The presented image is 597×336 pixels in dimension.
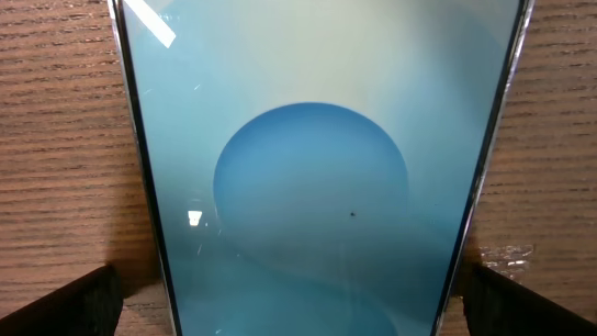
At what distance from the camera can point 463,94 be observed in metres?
0.068

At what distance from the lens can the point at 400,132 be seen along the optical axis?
0.233 ft

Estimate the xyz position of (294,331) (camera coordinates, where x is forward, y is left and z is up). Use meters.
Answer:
(0.096, 0.001, -0.044)

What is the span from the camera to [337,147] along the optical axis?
0.237 feet

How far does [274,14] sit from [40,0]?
0.046m

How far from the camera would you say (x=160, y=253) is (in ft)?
0.283

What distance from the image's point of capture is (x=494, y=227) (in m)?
0.091

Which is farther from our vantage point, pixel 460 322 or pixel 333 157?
pixel 460 322

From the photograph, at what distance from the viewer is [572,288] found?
10.1cm

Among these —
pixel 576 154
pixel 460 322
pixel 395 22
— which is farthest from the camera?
pixel 460 322

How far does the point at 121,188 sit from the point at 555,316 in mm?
96

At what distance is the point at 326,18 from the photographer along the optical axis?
0.201 feet

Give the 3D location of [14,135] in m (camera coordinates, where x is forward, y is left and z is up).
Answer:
(0.080, 0.064, 0.007)

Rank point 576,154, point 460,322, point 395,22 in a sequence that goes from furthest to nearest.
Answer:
point 460,322, point 576,154, point 395,22

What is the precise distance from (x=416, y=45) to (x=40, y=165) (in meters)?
0.087

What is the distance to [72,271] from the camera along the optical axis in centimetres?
9.8

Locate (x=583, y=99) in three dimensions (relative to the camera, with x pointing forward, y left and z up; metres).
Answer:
(0.077, -0.062, 0.015)

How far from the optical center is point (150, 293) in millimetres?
101

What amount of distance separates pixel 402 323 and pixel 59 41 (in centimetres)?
10.5

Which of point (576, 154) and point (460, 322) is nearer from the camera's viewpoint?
point (576, 154)

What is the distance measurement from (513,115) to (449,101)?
0.067ft

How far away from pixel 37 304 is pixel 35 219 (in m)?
0.029
